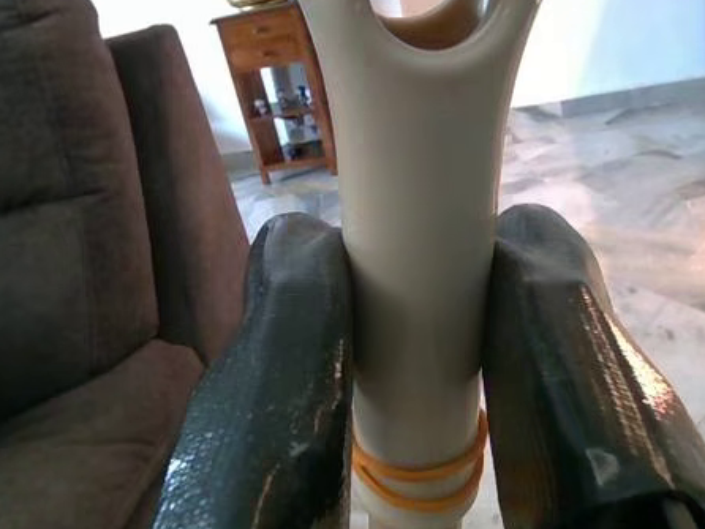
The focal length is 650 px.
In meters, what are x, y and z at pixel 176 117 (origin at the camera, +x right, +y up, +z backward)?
(-0.204, 0.171, -0.740)

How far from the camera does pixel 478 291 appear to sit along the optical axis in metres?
0.083

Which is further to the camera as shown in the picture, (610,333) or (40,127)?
(40,127)

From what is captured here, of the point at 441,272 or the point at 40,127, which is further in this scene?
the point at 40,127

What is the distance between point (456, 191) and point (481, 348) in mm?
27

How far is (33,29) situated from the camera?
1.934ft

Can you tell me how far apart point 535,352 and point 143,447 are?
1.822 feet

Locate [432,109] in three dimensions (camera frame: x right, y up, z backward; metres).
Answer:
(0.008, 0.016, -0.066)

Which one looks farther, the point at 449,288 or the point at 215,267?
the point at 215,267

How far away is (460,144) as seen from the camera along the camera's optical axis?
7.0cm

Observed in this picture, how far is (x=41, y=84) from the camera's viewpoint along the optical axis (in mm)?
588

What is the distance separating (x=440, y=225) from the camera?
75 mm

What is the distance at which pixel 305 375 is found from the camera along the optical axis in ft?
0.211

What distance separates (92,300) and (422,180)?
603 millimetres

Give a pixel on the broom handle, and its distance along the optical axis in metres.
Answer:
[419, 158], 0.071 metres

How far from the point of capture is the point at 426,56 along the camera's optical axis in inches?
2.55

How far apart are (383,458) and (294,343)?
0.042m

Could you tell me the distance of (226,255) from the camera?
2.586 ft
